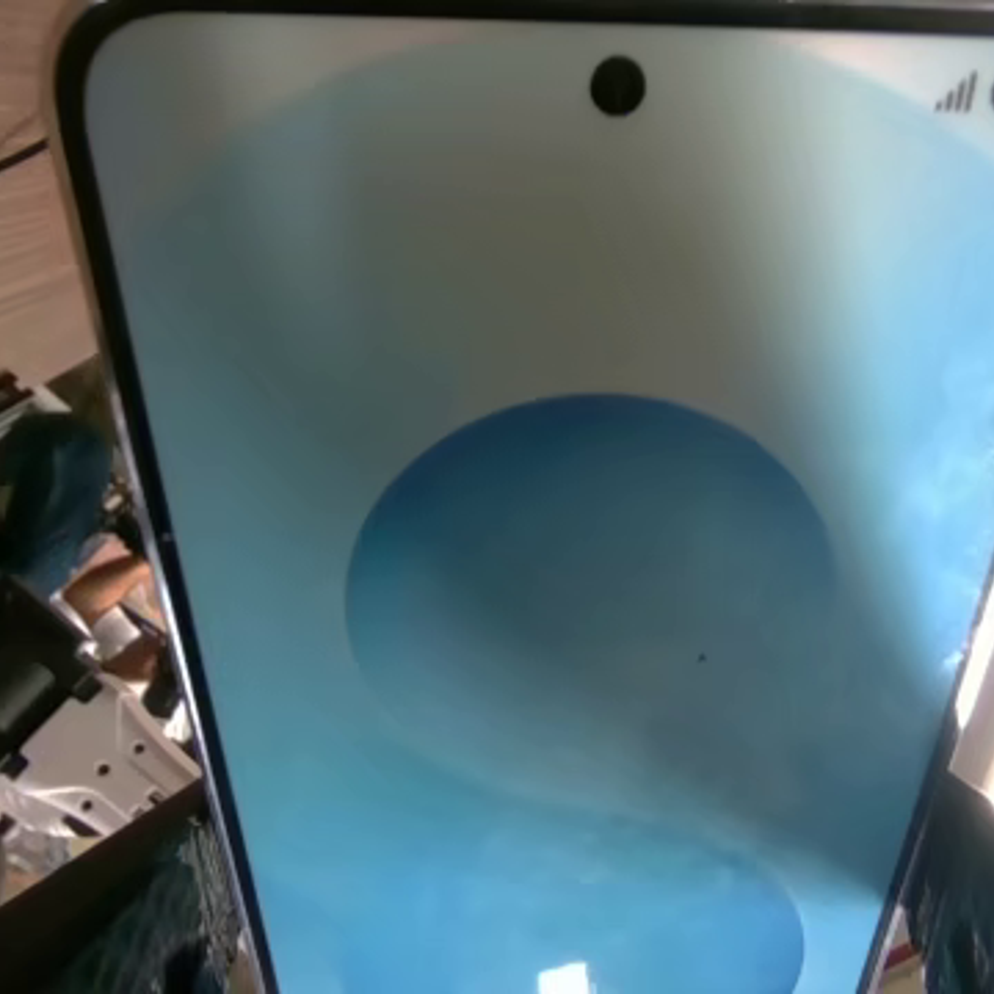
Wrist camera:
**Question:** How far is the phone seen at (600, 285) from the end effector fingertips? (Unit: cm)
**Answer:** 5.8

